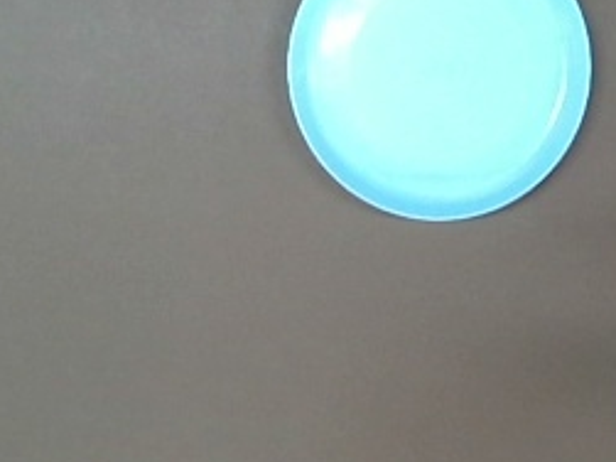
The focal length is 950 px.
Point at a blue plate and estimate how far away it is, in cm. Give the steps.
Position in the image: (440, 47)
Endpoints: (288, 67), (590, 67)
Size in the image = 590 − 288 = 302 px
Physical size ≈ 18.5 cm
Depth = focal length × physical size ÷ size in the image = 950 × 18.5 ÷ 302 = 58.2 cm
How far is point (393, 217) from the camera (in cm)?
61.2
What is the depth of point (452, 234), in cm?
61.4
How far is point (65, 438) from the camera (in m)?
0.630
